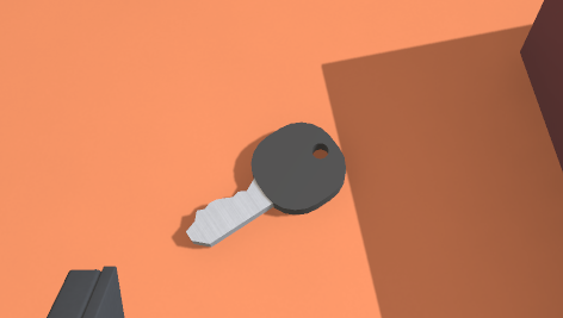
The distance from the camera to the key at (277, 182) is 170 mm.
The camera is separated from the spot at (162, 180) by 176 mm.
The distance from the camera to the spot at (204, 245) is 169 mm.
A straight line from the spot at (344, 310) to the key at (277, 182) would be 33 mm long.
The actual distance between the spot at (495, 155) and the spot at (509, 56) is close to 28 mm.
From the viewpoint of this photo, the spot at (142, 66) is 189 mm away.
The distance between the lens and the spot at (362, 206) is 171 mm.
